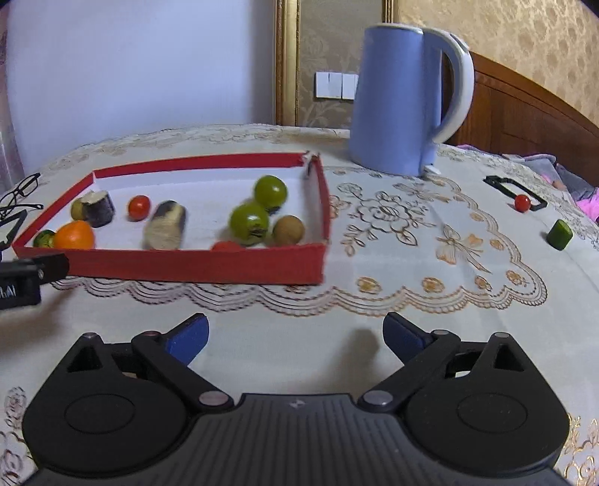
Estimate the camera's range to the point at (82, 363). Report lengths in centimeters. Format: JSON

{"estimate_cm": 6.5}

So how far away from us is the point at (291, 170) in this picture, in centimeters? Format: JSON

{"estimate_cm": 32.6}

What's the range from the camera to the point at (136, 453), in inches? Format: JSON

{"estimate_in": 1.4}

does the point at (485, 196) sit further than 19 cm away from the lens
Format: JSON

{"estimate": true}

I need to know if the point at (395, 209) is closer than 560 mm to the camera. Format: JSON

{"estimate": true}

